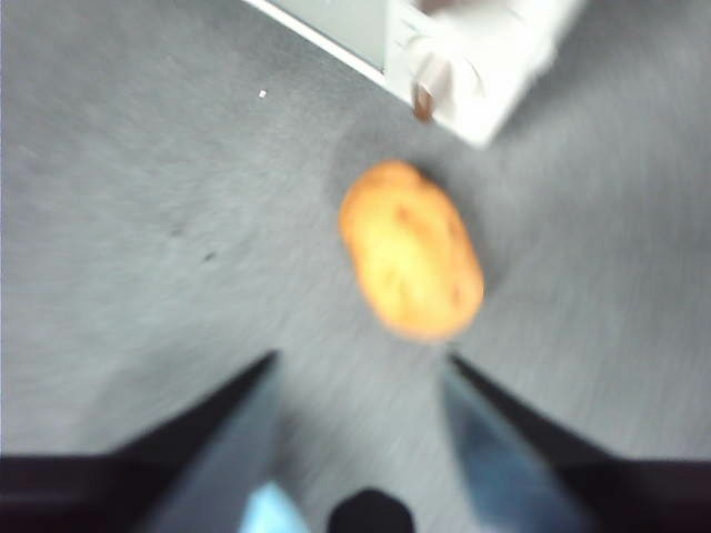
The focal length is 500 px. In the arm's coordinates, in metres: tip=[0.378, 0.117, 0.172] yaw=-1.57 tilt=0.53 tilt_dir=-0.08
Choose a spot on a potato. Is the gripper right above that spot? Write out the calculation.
Potato: pixel (403, 232)
Going straight down, the gripper lands at: (349, 353)
Gap right in the image ≈ 0.024 m
Gap up in the image ≈ 0.060 m
Image right, in the arm's axes = (cos(yaw), sin(yaw)) = (cos(-1.57), sin(-1.57)) = (0.001, -1.000)
Image up, in the arm's axes = (-sin(yaw), cos(yaw)) = (1.000, 0.001)
Move = gap right × image right + gap up × image up = 0.024 × (0.001, -1.000) + 0.060 × (1.000, 0.001) = (0.060, -0.024) m
Goal = tip + move = (0.378, 0.117) + (0.060, -0.024) = (0.438, 0.093) m
Distance to move = √(0.060² + (-0.024)²) = 0.065 m
Lined up (within 0.02 m)? 0.065 ≥ 0.02, so no
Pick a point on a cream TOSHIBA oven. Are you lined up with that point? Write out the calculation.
Cream TOSHIBA oven: pixel (460, 60)
Going straight down, the gripper lands at: (349, 353)
Gap right in the image ≈ 0.042 m
Gap up in the image ≈ 0.123 m
Image right, in the arm's axes = (cos(yaw), sin(yaw)) = (cos(-1.57), sin(-1.57)) = (0.001, -1.000)
Image up, in the arm's axes = (-sin(yaw), cos(yaw)) = (1.000, 0.001)
Move = gap right × image right + gap up × image up = 0.042 × (0.001, -1.000) + 0.123 × (1.000, 0.001) = (0.123, -0.042) m
Goal = tip + move = (0.378, 0.117) + (0.123, -0.042) = (0.501, 0.075) m
Distance to move = √(0.123² + (-0.042)²) = 0.130 m
Lined up (within 0.02 m)? 0.130 ≥ 0.02, so no
